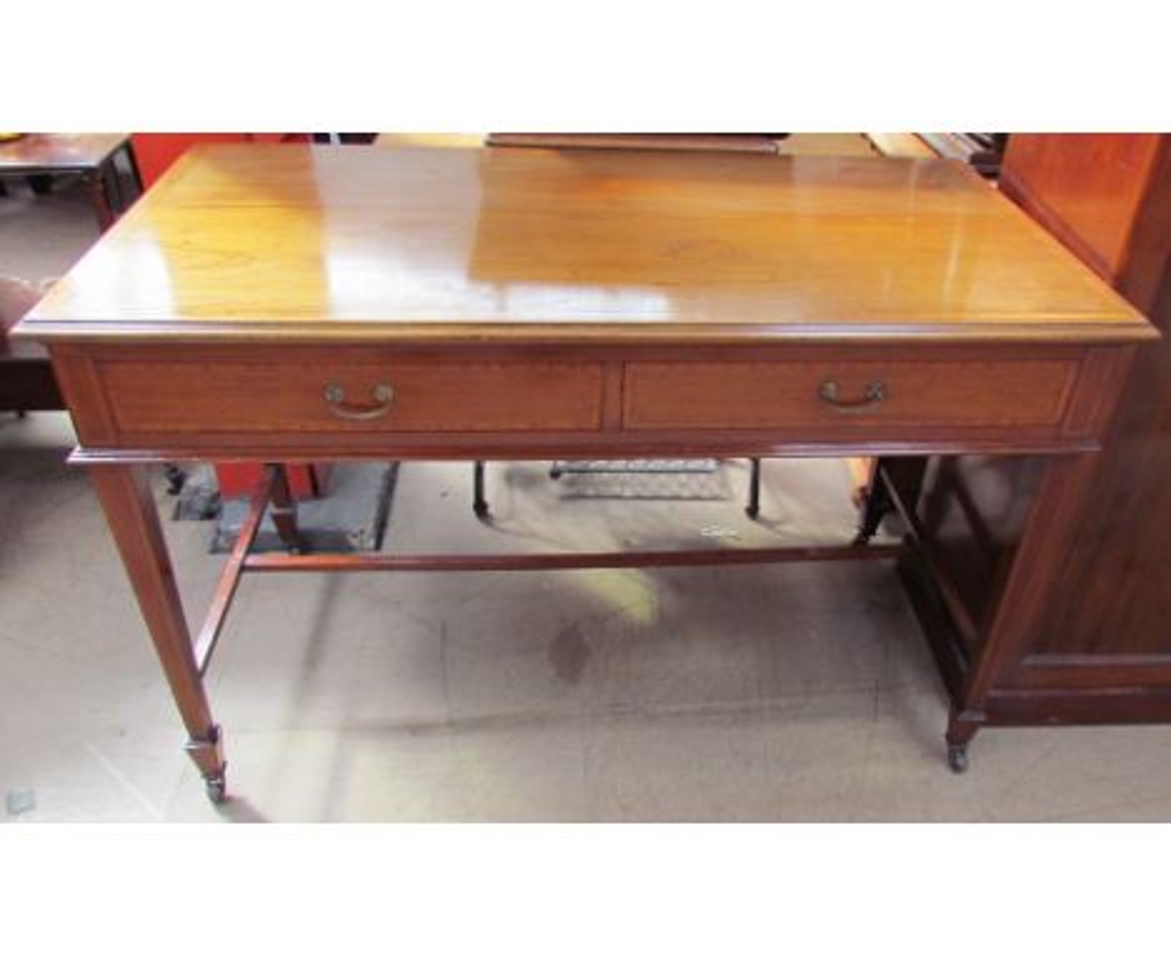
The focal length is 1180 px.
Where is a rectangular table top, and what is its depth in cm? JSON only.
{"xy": [571, 256], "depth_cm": 139.2}
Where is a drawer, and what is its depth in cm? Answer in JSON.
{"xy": [346, 396], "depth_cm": 130.5}
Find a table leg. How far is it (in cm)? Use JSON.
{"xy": [161, 609], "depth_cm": 148.2}
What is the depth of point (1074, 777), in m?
1.743
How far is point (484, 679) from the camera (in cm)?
188.4
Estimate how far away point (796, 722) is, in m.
1.824
